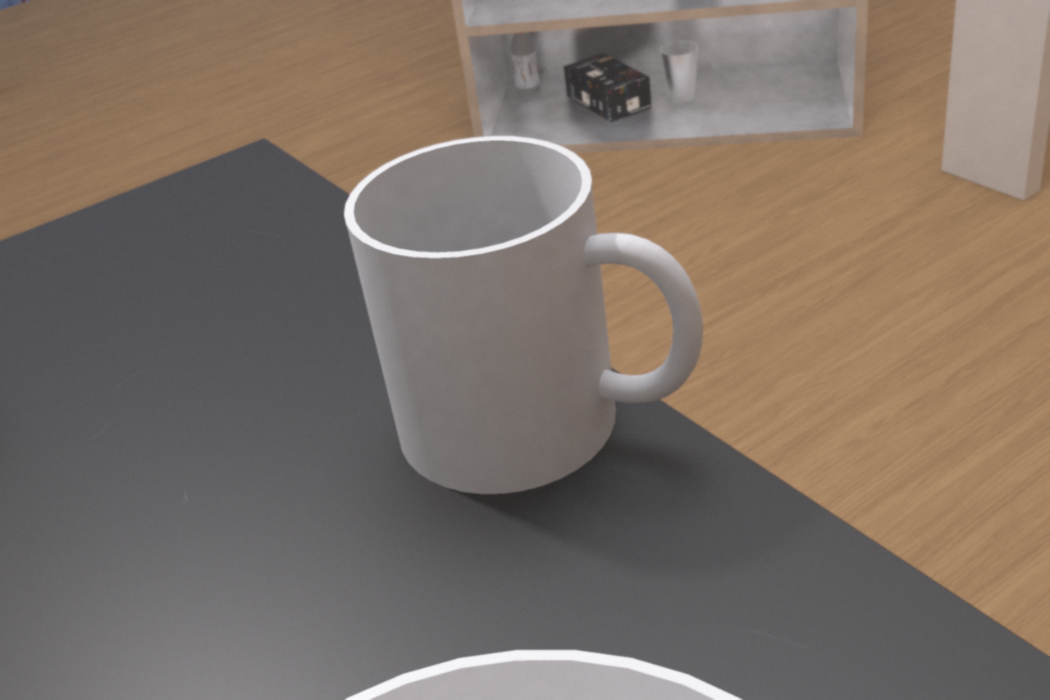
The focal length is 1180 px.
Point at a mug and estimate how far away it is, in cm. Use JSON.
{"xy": [503, 312], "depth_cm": 37.2}
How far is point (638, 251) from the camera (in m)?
0.376
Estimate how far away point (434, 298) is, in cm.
36.9
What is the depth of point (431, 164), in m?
0.425
